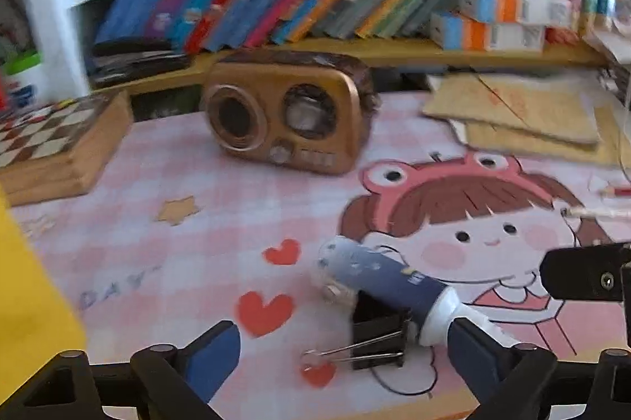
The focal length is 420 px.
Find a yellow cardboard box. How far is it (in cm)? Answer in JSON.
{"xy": [11, 312], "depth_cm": 13.9}
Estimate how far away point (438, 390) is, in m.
0.188
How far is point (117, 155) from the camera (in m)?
0.374
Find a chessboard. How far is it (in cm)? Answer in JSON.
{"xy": [45, 154], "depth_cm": 29.7}
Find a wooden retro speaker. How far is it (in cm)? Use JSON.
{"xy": [303, 111], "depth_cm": 29.6}
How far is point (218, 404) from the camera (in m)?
0.184
